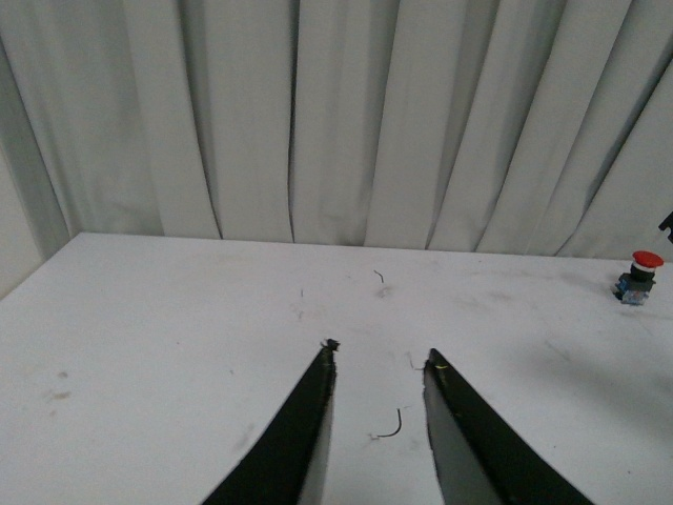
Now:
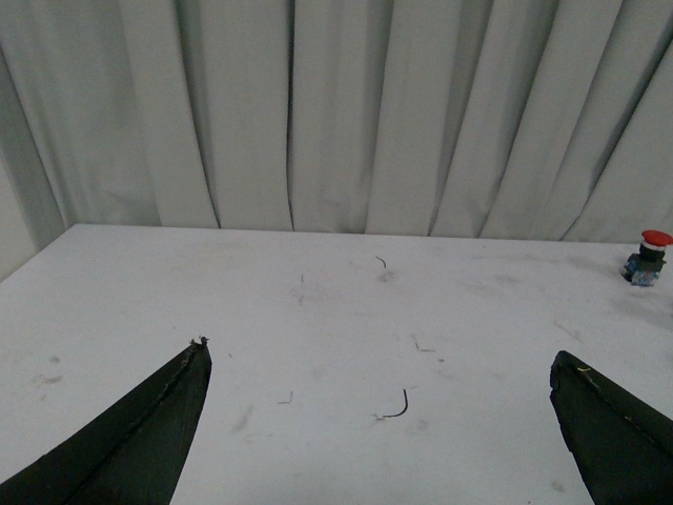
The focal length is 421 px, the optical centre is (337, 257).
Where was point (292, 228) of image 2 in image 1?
[293, 240]
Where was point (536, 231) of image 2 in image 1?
[532, 246]
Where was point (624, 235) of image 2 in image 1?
[617, 251]
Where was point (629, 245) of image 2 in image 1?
[622, 261]
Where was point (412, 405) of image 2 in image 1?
[405, 425]
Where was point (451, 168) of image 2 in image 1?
[450, 186]
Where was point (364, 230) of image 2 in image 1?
[363, 243]
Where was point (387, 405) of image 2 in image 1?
[381, 425]
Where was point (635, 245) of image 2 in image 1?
[627, 263]
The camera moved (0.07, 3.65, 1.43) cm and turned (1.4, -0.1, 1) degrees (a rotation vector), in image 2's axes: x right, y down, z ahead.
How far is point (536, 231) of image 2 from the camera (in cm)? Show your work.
Match in image 1: (532, 246)
Lens distortion: small
With the camera's turn undone = (532, 246) rotated by (-1.4, 0.1, -1) degrees = (533, 253)
Disparity in y = 253 - 231 = 22 px
Pixels from centre = 253 - 257 = -4 px
Depth = (focal length × move down - pixels from centre × move ahead) / disparity = (421 × 3.65 - (-4) × 1.43) / 22 = (1536.65 - (-5.72)) / 22 = 1542.37 / 22 = 70.1 cm
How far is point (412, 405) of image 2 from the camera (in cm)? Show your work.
Match in image 1: (405, 425)
Lens distortion: small
With the camera's turn undone = (405, 425) rotated by (-1.4, 0.1, -1) degrees = (409, 436)
Disparity in y = 436 - 405 = 31 px
Pixels from centre = 436 - 257 = 179 px
Depth = (focal length × move down - pixels from centre × move ahead) / disparity = (421 × 3.65 - 179 × 1.43) / 31 = (1536.65 - 255.97) / 31 = 1280.68 / 31 = 41.3 cm
